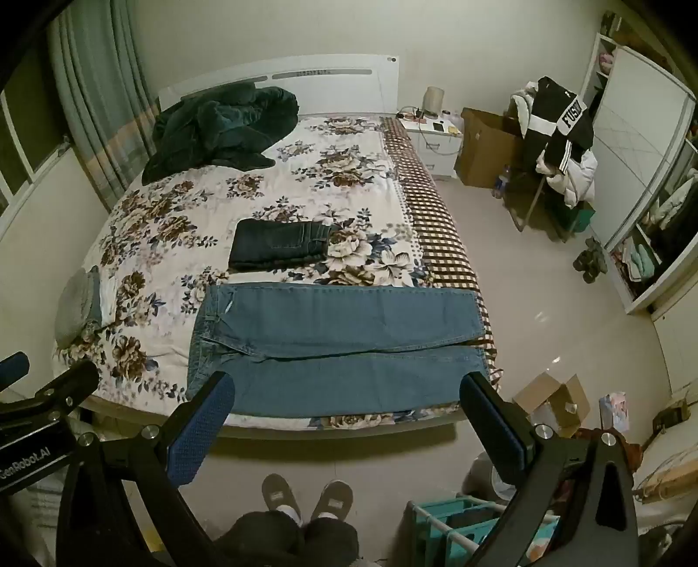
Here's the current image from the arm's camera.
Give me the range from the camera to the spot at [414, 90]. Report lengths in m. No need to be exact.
About 1.62 m.
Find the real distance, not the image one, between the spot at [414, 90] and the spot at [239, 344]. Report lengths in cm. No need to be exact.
About 216 cm.
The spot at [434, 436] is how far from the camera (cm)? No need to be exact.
About 105 cm.
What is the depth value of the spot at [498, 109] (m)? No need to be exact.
About 1.67 m.
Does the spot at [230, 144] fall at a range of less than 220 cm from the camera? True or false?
True.
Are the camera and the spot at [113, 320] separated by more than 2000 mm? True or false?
False.
